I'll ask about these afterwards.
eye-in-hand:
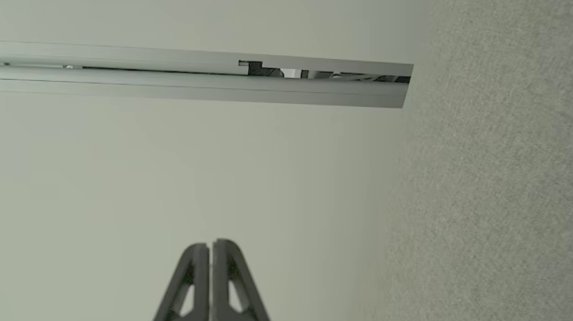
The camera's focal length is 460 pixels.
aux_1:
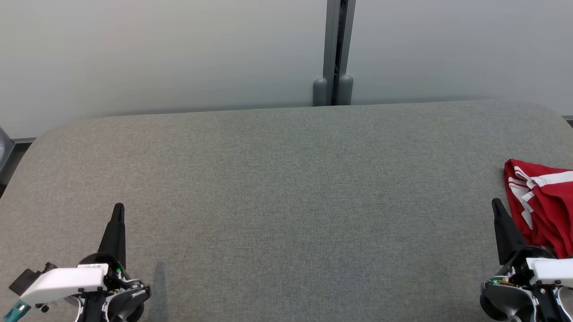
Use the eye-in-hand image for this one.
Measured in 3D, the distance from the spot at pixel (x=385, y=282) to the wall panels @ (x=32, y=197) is 61.7 centimetres.
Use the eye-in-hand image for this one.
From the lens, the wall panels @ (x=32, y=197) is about 72.7 centimetres away.
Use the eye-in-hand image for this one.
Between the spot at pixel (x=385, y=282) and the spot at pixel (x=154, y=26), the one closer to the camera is the spot at pixel (x=385, y=282).
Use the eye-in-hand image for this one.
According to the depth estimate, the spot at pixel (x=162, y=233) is 78.2 centimetres from the camera.
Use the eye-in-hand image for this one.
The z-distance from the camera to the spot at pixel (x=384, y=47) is 70.6 centimetres.
